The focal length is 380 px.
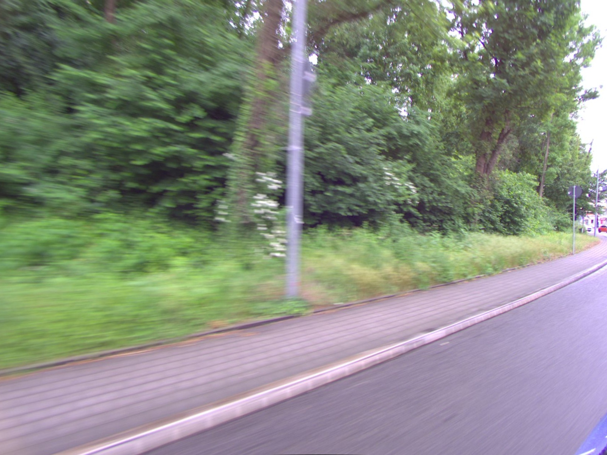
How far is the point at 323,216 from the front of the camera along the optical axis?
1145cm

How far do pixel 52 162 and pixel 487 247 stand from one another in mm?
12297

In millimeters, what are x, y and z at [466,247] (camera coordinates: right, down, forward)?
(5404, 648, 12251)

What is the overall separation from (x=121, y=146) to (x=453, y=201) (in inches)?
540

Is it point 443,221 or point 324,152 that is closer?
point 324,152

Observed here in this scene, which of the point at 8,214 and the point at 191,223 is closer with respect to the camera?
the point at 8,214

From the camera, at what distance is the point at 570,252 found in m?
16.7

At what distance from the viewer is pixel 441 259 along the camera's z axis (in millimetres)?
8418

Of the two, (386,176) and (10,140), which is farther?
(386,176)

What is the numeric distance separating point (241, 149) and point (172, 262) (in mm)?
2604

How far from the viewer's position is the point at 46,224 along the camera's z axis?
6.46 meters

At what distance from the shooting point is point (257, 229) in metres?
7.61

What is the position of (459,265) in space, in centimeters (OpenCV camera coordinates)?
(386, 91, 919)

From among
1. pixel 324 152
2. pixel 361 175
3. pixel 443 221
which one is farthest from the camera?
pixel 443 221

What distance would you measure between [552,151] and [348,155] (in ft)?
89.4

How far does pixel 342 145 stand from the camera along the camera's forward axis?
12.1 meters

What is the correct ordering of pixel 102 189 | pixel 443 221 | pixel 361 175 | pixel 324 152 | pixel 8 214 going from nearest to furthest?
pixel 8 214, pixel 102 189, pixel 324 152, pixel 361 175, pixel 443 221

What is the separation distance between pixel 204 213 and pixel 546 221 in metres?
28.3

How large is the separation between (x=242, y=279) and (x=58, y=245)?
286cm

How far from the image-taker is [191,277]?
683 cm

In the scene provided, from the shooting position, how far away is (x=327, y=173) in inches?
439

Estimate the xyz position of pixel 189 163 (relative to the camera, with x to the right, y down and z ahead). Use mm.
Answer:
(-2489, -1363, 8387)

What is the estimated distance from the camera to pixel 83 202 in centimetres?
874
